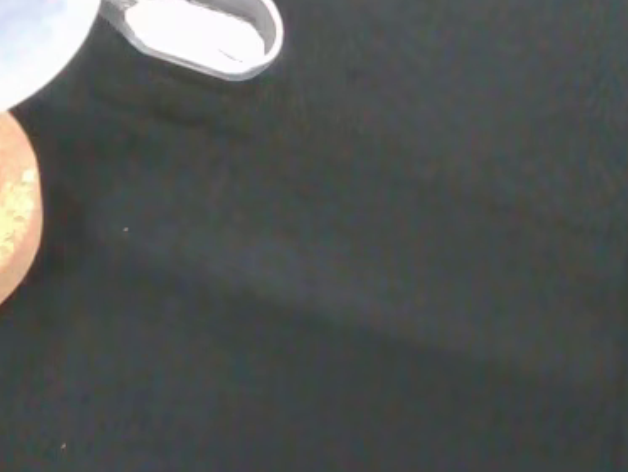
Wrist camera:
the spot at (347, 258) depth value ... 14.4 inches.
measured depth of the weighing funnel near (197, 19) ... 15.0 inches.
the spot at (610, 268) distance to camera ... 15.2 inches.
